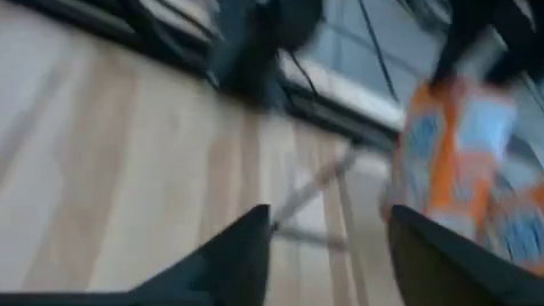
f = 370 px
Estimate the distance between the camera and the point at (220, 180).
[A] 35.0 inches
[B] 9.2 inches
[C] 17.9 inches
[C]
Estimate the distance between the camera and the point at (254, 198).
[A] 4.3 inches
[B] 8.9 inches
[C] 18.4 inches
[C]
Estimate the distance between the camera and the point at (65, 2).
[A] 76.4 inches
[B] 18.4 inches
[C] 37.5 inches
[B]
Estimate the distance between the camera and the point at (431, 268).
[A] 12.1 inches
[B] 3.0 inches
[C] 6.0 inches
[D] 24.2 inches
[B]
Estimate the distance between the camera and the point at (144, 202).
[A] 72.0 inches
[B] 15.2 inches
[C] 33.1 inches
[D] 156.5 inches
[B]
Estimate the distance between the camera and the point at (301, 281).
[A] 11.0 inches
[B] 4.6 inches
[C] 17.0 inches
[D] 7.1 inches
[C]
